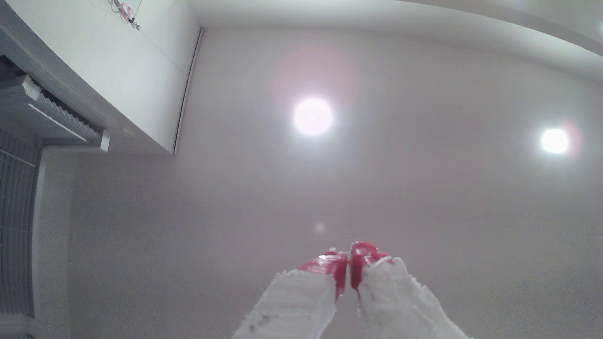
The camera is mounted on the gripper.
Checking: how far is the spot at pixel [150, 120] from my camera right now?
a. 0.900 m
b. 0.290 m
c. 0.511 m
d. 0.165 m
c
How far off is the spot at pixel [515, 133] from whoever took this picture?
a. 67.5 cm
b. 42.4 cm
a
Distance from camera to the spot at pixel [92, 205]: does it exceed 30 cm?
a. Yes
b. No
a
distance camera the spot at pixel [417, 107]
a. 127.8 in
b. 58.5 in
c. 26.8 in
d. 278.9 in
c
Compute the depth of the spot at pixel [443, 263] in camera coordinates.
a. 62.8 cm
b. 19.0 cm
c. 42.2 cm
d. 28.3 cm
a
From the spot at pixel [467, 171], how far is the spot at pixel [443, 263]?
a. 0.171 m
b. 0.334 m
a
